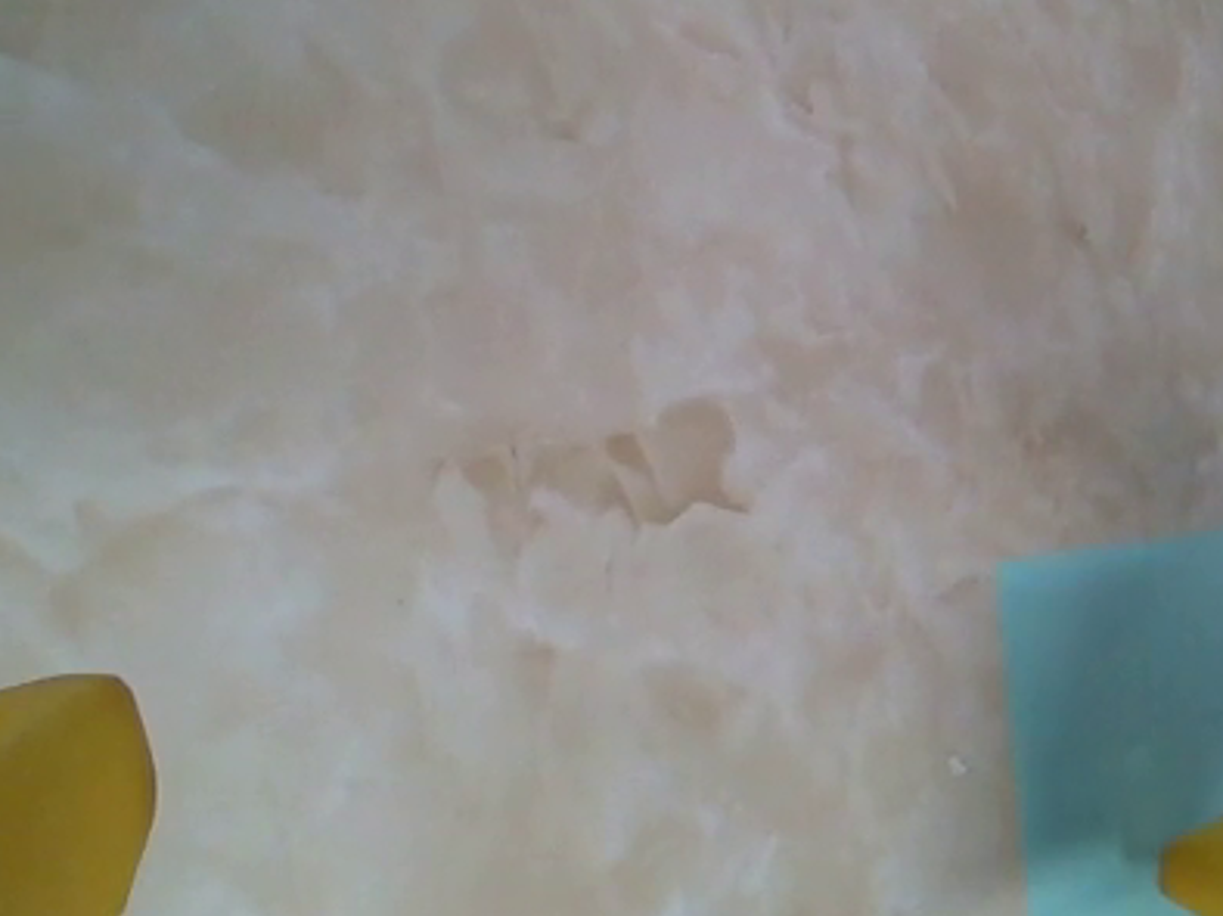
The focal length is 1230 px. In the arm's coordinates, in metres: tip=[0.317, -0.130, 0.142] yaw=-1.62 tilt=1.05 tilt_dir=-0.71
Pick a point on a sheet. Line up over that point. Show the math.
Sheet: pixel (1134, 709)
Going straight down, the gripper lands at: (71, 703)
Offset right in the image: about 0.335 m
Offset up in the image: about -0.006 m
Image right, in the arm's axes = (cos(yaw), sin(yaw)) = (cos(-1.62), sin(-1.62)) = (-0.049, -0.999)
Image up, in the arm's axes = (-sin(yaw), cos(yaw)) = (0.999, -0.049)
Move = offset right * image right + offset up * image up = 0.335 * (-0.049, -0.999) + (-0.006) * (0.999, -0.049) = (-0.022, -0.334) m
Goal = tip + move = (0.317, -0.130) + (-0.022, -0.334) = (0.295, -0.464) m
Distance to move = sqrt((-0.022)^2 + (-0.334)^2) = 0.335 m
Already lined up (within 0.02 m)? 0.335 >= 0.02, so no
